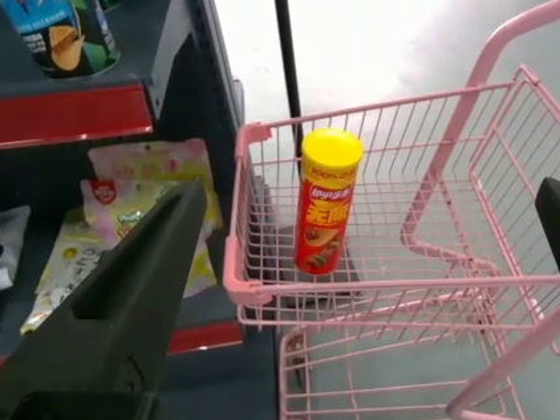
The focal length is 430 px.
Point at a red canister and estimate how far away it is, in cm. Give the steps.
Position in the image: (327, 202)
Opposite edges: (300, 200), (352, 203)
Size in the image = √((352 − 300)² + (203 − 200)²) = 52 px
Actual size ≈ 6.3 cm
Distance = focal length × actual size / size in the image = 430 × 6.3 / 52 = 52.1 cm
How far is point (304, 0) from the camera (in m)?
2.52
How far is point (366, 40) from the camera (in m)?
2.26
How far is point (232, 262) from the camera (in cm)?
47.9
